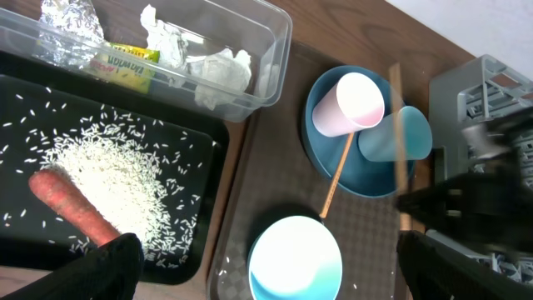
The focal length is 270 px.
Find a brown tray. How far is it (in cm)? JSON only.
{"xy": [280, 187], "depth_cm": 37.7}
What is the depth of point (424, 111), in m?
0.531
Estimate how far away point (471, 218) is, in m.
0.225
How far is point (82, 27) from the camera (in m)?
0.308
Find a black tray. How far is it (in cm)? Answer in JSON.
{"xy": [28, 76], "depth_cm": 29.4}
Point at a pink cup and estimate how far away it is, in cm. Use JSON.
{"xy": [348, 112], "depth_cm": 35.3}
